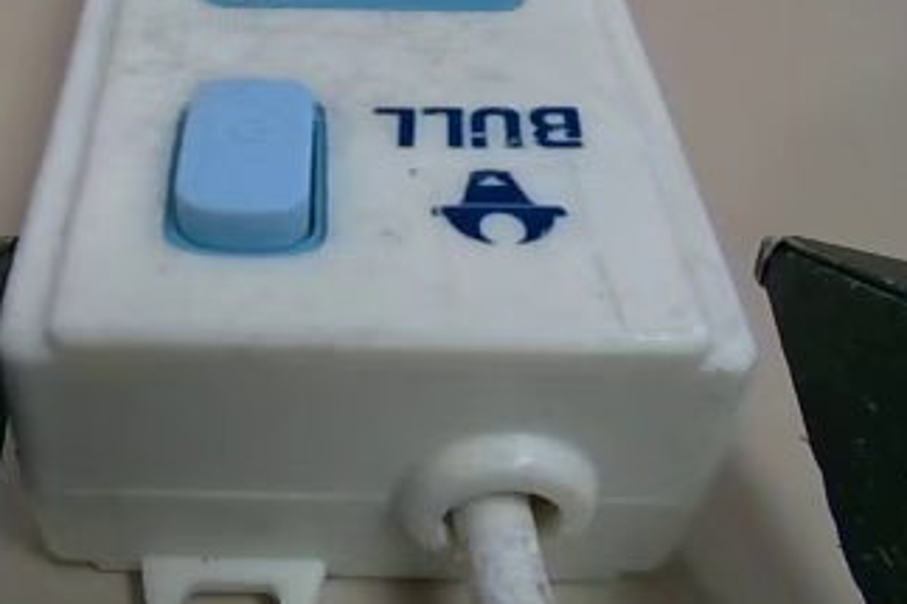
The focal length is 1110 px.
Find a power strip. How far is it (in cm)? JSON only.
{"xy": [374, 262], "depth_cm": 8.3}
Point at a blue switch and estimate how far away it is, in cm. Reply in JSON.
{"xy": [248, 169], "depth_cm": 8.6}
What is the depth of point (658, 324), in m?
0.079
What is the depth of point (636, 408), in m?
0.081
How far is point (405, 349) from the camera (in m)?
0.078
